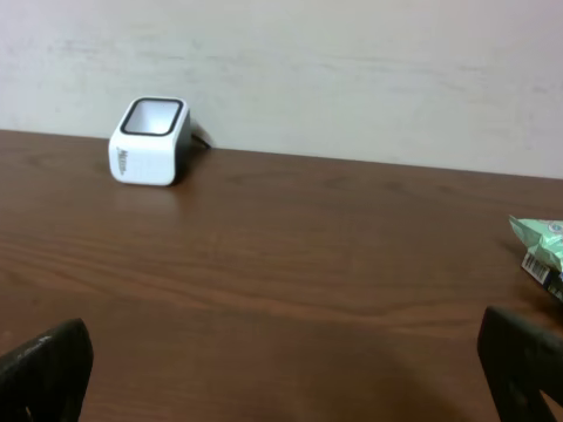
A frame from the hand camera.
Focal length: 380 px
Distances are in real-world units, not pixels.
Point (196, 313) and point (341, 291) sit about 5 inches from each other.
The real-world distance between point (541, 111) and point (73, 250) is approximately 25 inches.
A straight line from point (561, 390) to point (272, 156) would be 22 inches long.
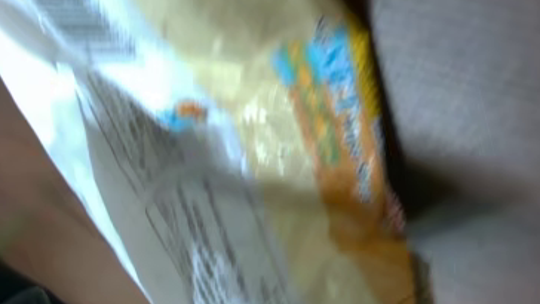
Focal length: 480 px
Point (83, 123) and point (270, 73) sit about 2 inches from each other.
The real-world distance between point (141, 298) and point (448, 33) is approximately 11 inches.
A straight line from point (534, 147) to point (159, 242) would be 4 inches long.
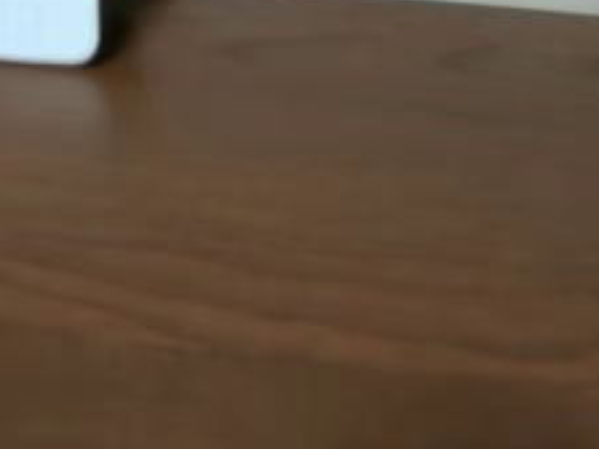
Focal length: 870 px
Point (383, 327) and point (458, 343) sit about 1 inch from each other.
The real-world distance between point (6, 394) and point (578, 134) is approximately 12 inches.
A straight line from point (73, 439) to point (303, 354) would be 3 inches long.
